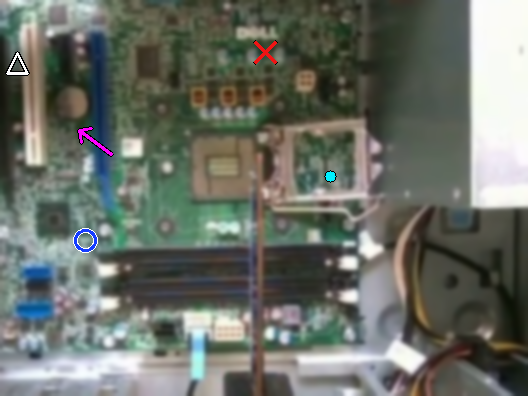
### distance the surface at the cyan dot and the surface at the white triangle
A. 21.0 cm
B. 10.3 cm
A.

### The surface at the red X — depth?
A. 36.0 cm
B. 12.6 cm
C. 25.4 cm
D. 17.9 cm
A.

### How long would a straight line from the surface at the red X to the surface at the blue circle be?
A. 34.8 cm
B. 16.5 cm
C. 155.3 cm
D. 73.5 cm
B.

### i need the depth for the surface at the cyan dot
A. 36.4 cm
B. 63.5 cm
A.

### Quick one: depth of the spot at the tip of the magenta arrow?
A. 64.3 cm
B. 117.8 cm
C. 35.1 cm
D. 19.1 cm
C.

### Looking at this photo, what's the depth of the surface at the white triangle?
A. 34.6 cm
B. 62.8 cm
A.

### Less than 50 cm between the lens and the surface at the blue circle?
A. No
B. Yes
B.

